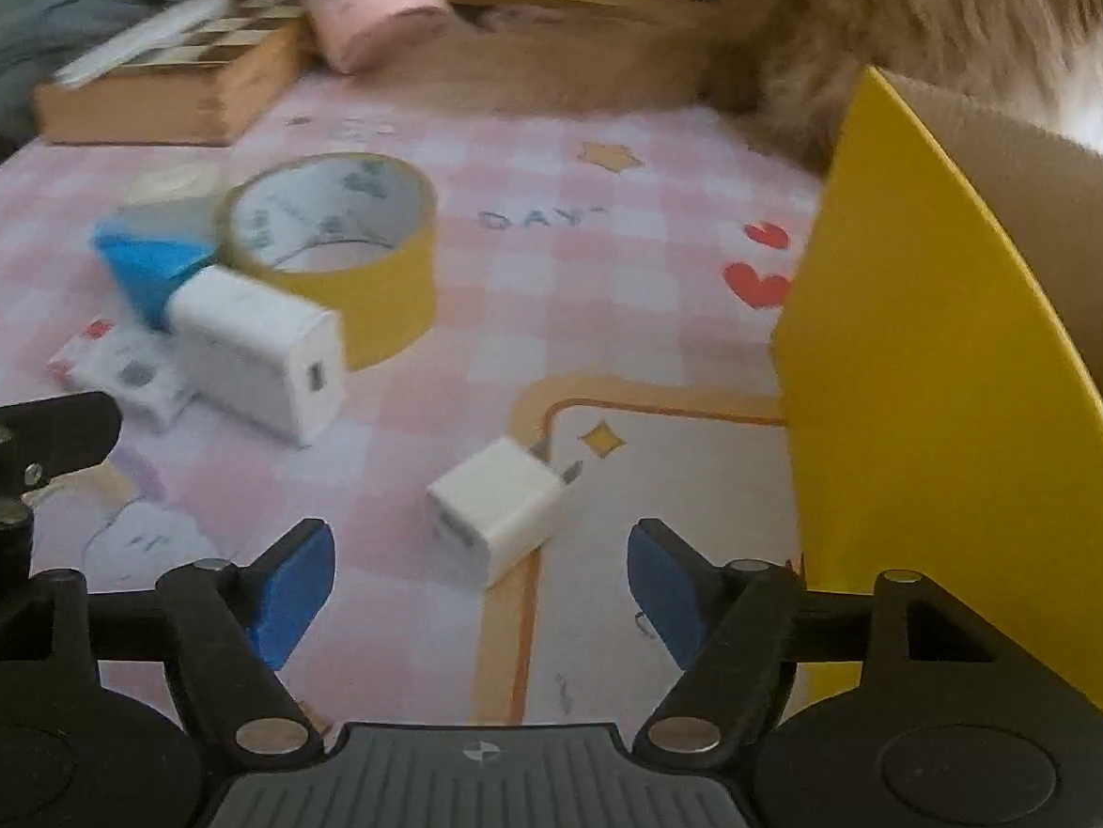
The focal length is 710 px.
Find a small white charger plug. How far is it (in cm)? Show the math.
Position in the image: (498, 512)
Endpoints: (466, 459), (537, 548)
Size in the image = √((537 - 466)² + (548 - 459)²) = 114 px
Actual size ≈ 3.1 cm
Distance = focal length · actual size / size in the image = 710 · 3.1 / 114 = 19.3 cm
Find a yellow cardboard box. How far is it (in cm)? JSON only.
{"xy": [961, 435], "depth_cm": 11.6}
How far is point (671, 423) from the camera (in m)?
0.231
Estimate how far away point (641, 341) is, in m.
0.260
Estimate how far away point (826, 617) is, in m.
0.079
